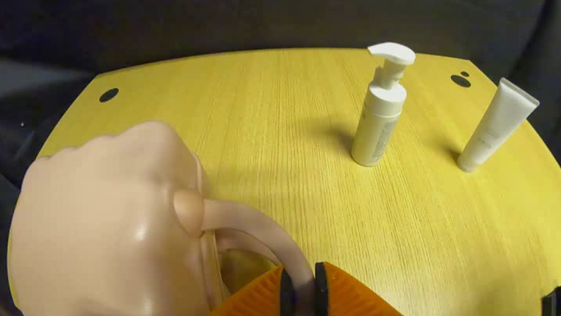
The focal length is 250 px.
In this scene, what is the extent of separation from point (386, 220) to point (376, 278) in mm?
89

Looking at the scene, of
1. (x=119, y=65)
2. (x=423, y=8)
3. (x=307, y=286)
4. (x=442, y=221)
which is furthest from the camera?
(x=119, y=65)

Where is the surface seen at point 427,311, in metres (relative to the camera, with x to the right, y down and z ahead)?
(0.169, 0.216, 0.211)

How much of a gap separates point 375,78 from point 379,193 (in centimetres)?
17.5

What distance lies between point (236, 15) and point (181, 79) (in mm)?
205

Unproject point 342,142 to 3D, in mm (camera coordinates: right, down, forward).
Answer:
(97, -28, 389)

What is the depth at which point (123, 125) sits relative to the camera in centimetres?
44.6

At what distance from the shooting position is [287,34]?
524 millimetres

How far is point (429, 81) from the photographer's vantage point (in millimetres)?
485

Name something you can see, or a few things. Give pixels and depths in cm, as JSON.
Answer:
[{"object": "wooden tabletop", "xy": [432, 234], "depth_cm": 27.6}, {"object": "pump bottle", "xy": [380, 116], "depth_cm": 27.3}]

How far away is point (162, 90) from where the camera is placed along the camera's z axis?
0.51m

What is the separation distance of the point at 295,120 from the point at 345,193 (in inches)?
6.71

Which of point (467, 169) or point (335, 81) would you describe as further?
point (335, 81)

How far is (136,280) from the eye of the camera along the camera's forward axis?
93 millimetres

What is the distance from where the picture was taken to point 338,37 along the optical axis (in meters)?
0.53

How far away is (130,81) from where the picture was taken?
1.784 ft

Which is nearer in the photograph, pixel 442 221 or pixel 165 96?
pixel 442 221

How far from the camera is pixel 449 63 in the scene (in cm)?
54.2
